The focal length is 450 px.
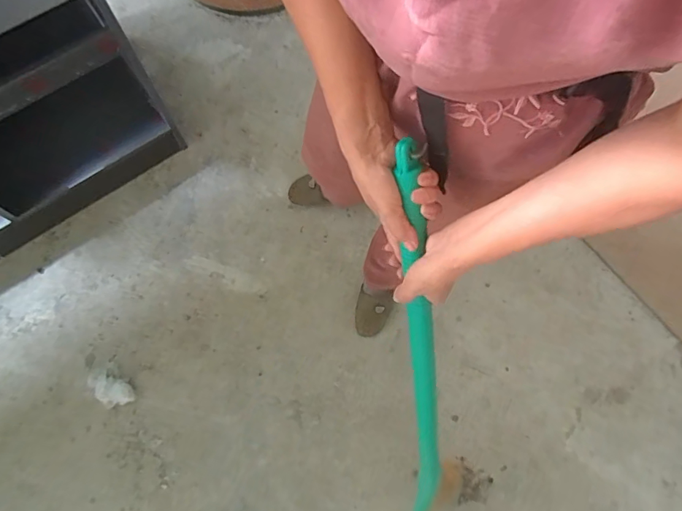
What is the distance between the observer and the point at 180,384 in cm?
112.8

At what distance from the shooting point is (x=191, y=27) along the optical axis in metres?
1.521

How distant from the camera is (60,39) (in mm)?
1456

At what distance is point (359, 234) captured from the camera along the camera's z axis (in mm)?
1248

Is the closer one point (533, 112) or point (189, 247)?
point (533, 112)

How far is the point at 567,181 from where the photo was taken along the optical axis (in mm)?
351

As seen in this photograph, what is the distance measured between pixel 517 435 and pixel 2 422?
4.187ft

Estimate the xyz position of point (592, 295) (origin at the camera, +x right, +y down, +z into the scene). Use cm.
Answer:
(67.4, 10.6, 122.2)

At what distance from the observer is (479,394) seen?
1134mm

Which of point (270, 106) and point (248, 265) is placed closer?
point (248, 265)

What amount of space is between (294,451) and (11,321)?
32.66 inches

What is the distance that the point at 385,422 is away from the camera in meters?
1.105

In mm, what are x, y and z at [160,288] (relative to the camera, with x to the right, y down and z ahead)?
(-489, 90, 1206)

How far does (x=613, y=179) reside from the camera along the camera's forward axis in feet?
1.043

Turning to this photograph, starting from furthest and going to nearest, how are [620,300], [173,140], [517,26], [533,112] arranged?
[173,140] > [620,300] > [533,112] > [517,26]

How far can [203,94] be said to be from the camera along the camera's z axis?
4.572ft

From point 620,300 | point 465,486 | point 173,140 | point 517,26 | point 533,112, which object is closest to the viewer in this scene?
point 517,26

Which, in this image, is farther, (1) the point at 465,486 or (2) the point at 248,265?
(2) the point at 248,265

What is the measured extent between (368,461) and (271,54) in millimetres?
1268

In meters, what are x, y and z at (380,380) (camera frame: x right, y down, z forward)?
(0.098, 0.315, 1.132)

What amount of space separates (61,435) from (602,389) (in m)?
1.360

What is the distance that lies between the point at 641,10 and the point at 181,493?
119.3 centimetres

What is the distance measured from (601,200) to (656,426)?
1.095 metres
